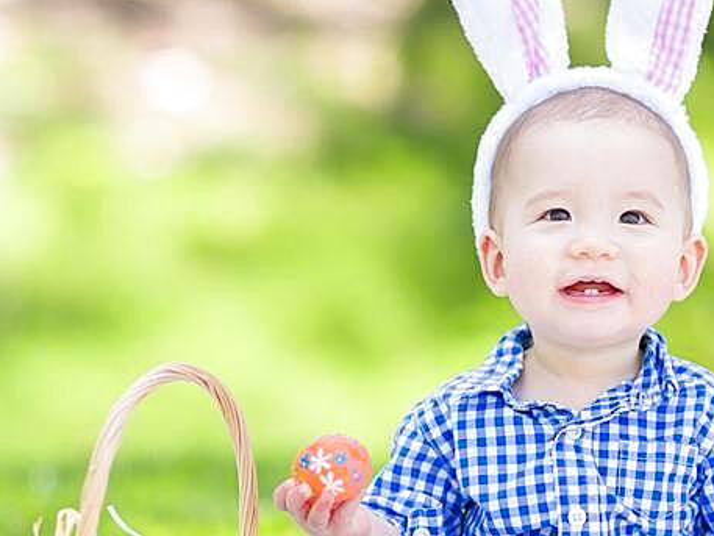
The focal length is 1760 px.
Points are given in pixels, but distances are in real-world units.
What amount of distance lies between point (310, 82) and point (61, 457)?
3.31 m

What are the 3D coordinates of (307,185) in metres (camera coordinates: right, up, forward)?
(-0.25, 0.42, 8.91)

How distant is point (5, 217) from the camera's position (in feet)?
27.2

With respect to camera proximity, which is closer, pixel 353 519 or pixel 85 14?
pixel 353 519

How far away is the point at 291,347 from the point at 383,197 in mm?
1250

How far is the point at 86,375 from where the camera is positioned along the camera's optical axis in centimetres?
762

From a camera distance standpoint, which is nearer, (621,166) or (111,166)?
(621,166)

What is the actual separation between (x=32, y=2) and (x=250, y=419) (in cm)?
312

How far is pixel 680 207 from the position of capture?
286 cm

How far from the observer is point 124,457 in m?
6.45

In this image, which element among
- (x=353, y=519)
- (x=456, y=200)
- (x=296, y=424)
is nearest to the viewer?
(x=353, y=519)

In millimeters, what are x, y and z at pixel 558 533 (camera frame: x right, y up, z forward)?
(327, -431, 2838)

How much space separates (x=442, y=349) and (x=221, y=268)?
1143 mm

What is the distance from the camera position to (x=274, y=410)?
7.70 m

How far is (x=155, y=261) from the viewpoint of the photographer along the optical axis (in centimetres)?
827

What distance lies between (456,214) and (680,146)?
604 cm

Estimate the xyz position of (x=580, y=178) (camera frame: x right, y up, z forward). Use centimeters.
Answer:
(35, 14, 280)

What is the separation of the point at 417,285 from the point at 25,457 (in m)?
2.33

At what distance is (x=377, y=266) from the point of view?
865 centimetres

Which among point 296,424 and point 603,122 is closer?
point 603,122

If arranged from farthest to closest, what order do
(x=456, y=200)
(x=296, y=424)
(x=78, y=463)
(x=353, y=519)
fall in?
(x=456, y=200) > (x=296, y=424) > (x=78, y=463) > (x=353, y=519)

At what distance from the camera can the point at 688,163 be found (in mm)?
2898

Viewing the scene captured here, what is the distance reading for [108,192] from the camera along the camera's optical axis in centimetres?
857
